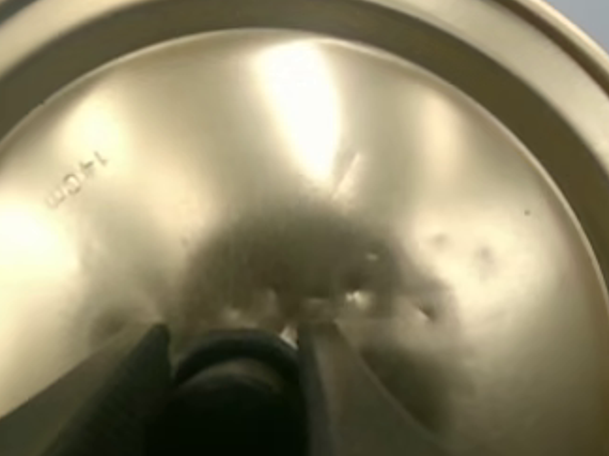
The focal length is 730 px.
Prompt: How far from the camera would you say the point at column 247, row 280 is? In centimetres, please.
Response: ~13.7 cm

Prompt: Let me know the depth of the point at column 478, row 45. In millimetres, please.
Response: ~127 mm

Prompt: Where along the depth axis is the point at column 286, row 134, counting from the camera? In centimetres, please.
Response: ~13.6 cm

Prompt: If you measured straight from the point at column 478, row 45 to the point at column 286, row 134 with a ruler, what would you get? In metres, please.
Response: ~0.038 m

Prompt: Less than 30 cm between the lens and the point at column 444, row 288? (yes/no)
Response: Yes

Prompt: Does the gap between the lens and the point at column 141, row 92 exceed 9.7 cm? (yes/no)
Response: Yes

